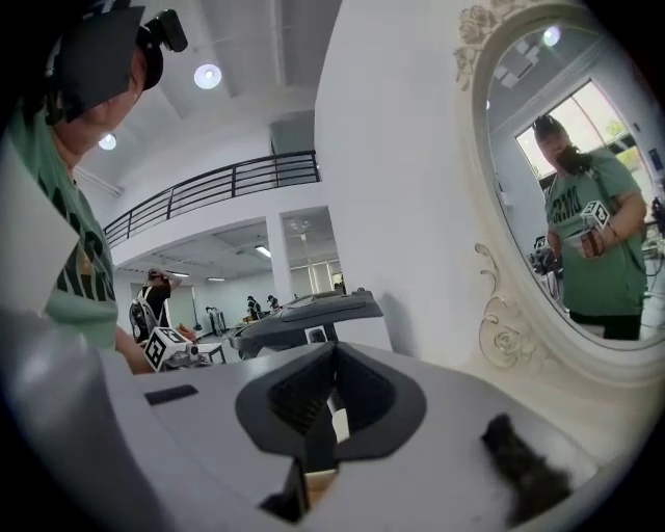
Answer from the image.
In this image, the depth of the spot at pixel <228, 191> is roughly 2.428 meters.
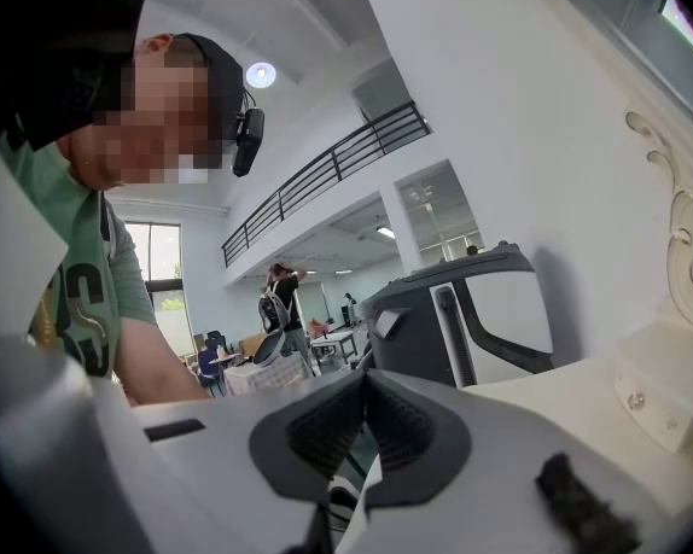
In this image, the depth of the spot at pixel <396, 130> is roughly 2.335 meters.
